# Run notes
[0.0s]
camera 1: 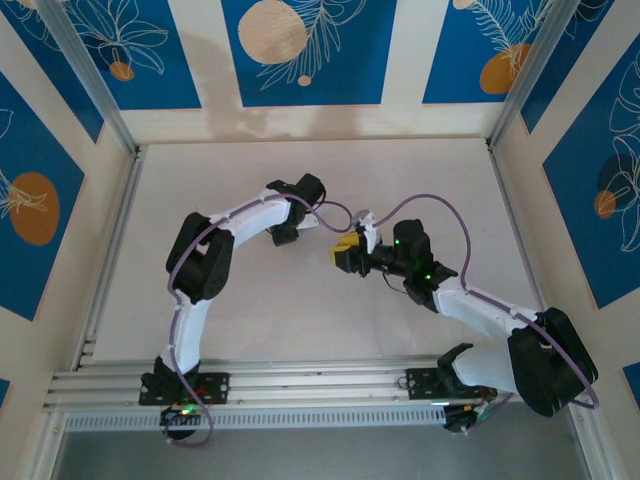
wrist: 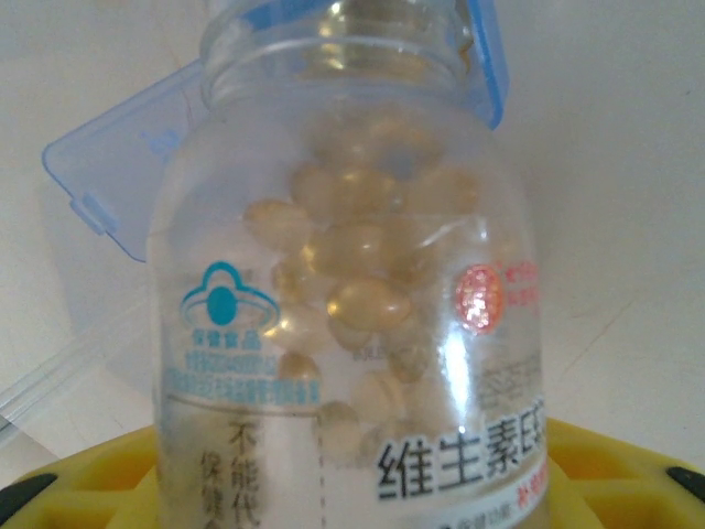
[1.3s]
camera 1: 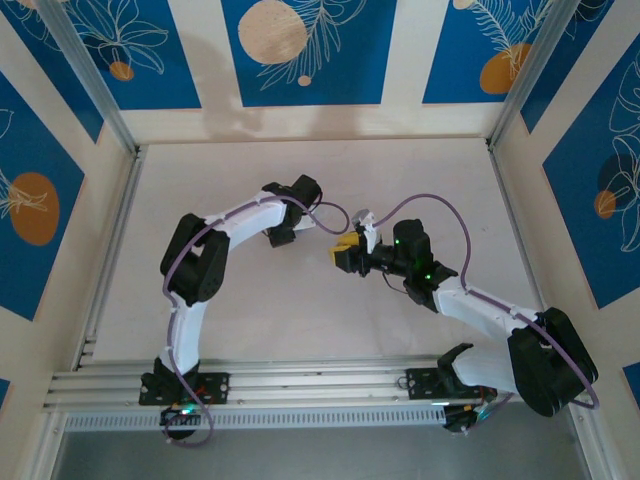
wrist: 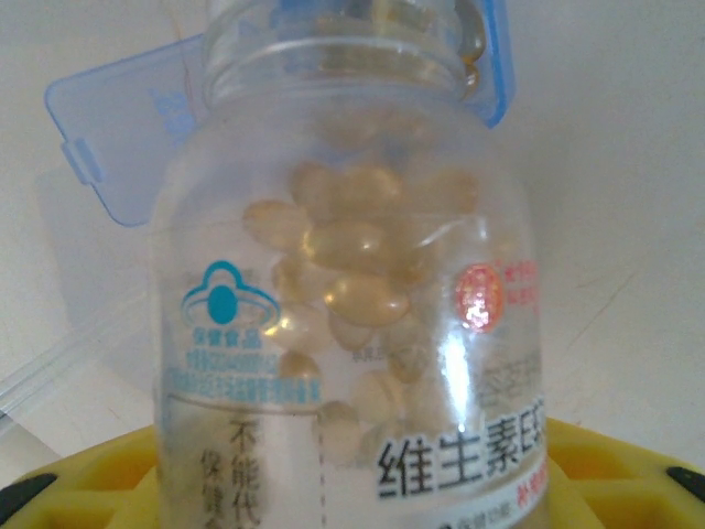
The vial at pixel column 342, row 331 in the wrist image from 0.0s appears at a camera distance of 4.9 centimetres.
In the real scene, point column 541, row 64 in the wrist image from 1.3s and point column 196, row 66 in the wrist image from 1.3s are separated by 8.5 centimetres, point to point.
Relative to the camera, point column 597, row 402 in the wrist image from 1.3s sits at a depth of 11.3 centimetres.
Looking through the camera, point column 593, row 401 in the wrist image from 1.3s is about 11.4 centimetres away.
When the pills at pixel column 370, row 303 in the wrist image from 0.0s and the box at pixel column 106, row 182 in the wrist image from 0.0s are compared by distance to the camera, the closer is the pills.
